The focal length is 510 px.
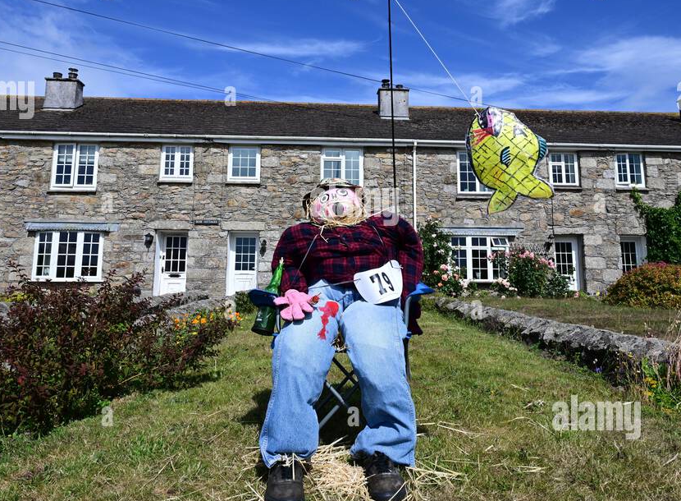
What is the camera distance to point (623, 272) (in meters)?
16.9

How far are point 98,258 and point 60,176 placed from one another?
10.0 feet

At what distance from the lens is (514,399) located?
14.2 ft

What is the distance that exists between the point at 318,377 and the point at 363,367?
261mm

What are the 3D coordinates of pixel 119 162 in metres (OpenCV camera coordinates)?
(-7.25, -2.91, 16.98)

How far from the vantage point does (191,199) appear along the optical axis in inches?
663

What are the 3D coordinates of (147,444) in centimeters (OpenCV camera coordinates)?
(-128, 129, 347)

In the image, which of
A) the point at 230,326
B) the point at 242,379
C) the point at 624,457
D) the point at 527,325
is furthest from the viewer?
the point at 230,326

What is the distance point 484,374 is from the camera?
17.0 ft

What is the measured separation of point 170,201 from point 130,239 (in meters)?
1.73

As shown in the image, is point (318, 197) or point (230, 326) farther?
point (230, 326)

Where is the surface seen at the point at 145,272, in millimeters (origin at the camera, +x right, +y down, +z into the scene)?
(-6123, 673, 16316)

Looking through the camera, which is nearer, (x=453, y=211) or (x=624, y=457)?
(x=624, y=457)

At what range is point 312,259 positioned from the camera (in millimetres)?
3348

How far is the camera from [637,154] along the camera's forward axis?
17647mm

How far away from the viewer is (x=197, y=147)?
1716cm

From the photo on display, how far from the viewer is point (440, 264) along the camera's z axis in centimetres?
1607

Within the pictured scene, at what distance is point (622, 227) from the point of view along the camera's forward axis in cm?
1710

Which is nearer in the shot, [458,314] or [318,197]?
[318,197]

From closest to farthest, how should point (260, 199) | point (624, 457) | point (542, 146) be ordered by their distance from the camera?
point (624, 457) < point (542, 146) < point (260, 199)

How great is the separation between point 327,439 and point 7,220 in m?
17.0

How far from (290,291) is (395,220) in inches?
34.8

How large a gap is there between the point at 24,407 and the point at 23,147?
15730 millimetres
